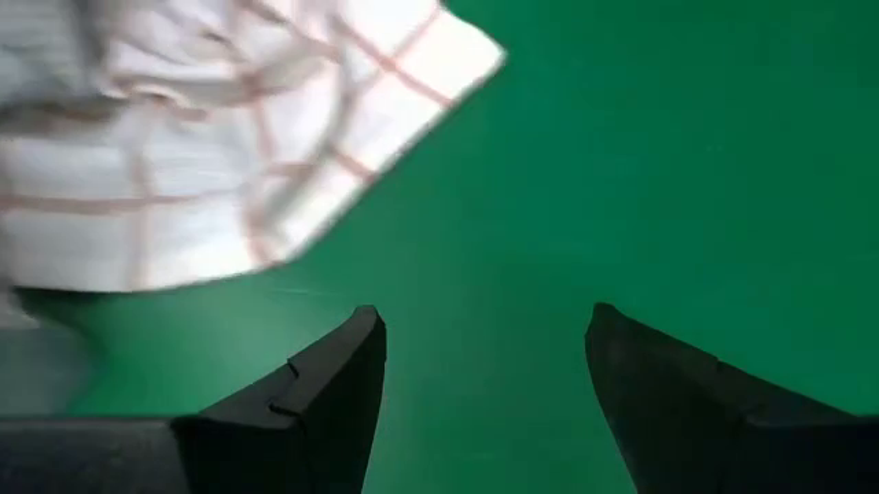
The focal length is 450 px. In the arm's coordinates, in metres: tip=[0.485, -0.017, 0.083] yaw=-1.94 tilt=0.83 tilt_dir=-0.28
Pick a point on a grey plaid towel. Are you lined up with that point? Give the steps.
Grey plaid towel: at (50, 55)
Going straight down, the gripper lands at: (490, 382)
Offset right in the image ≈ -0.183 m
Offset up in the image ≈ 0.133 m
Image right, in the arm's axes = (cos(yaw), sin(yaw)) = (cos(-1.94), sin(-1.94)) = (-0.361, -0.933)
Image up, in the arm's axes = (-sin(yaw), cos(yaw)) = (0.933, -0.361)
Move = offset right × image right + offset up × image up = -0.183 × (-0.361, -0.933) + 0.133 × (0.933, -0.361) = (0.190, 0.123) m
Goal = tip + move = (0.485, -0.017) + (0.190, 0.123) = (0.675, 0.106) m
Length of the move = √(0.190² + 0.123²) = 0.226 m
Lined up (within 0.02 m)? 0.226 ≥ 0.02, so no
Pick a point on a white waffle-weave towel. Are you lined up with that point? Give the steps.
White waffle-weave towel: at (175, 184)
Going straight down, the gripper lands at: (490, 382)
Offset right in the image ≈ -0.135 m
Offset up in the image ≈ 0.085 m
Image right, in the arm's axes = (cos(yaw), sin(yaw)) = (cos(-1.94), sin(-1.94)) = (-0.361, -0.933)
Image up, in the arm's axes = (-sin(yaw), cos(yaw)) = (0.933, -0.361)
Move = offset right × image right + offset up × image up = -0.135 × (-0.361, -0.933) + 0.085 × (0.933, -0.361) = (0.128, 0.095) m
Goal = tip + move = (0.485, -0.017) + (0.128, 0.095) = (0.613, 0.078) m
Length of the move = √(0.128² + 0.095²) = 0.159 m
Lined up (within 0.02 m)? 0.159 ≥ 0.02, so no
